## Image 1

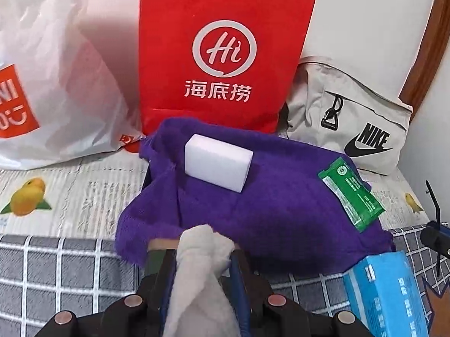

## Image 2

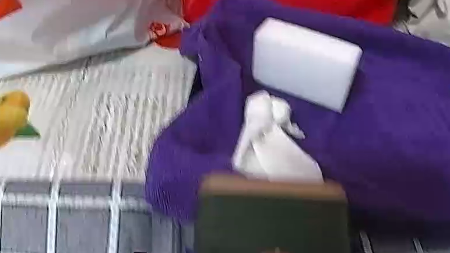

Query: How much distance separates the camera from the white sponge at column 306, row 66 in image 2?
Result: Approx. 26.9 centimetres.
